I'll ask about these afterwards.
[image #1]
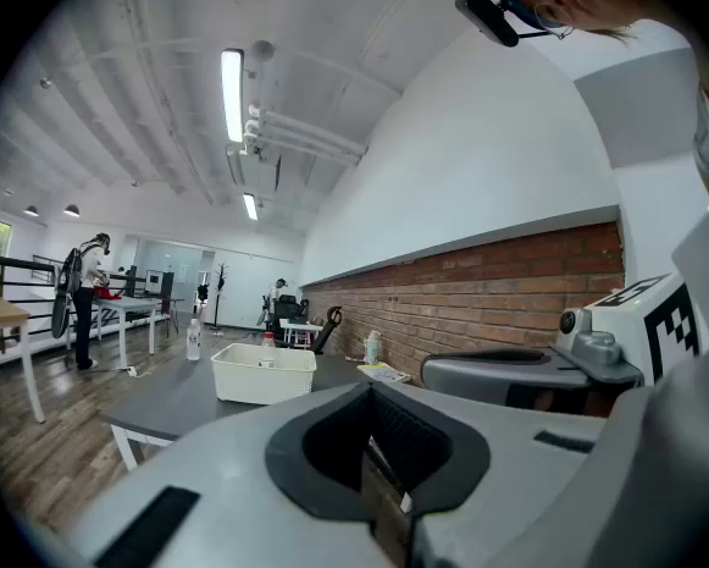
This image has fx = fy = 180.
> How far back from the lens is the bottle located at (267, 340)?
~65 centimeters
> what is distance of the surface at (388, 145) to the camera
~136 centimeters
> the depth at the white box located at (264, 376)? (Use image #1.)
~55 centimeters
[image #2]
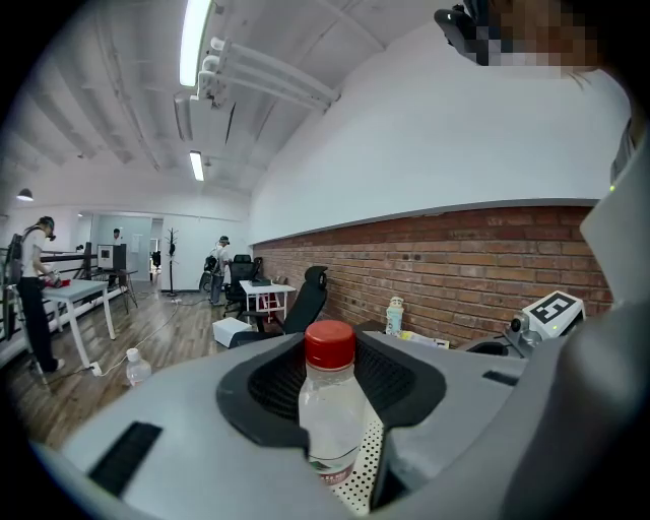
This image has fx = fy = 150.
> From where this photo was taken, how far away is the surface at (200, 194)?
~347 centimeters
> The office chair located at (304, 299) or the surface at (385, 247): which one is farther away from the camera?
The office chair located at (304, 299)
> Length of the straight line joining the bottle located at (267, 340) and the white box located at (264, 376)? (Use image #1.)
~14 centimeters
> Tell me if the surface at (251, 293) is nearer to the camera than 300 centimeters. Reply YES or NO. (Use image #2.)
YES
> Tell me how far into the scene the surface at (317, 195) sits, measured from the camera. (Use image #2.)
~136 centimeters
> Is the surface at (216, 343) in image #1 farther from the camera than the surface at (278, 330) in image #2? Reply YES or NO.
YES
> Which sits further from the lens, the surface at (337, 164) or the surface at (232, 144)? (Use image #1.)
The surface at (337, 164)
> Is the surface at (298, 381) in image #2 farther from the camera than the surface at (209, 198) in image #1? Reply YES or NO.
NO
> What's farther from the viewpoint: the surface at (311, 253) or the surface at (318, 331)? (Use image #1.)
The surface at (311, 253)
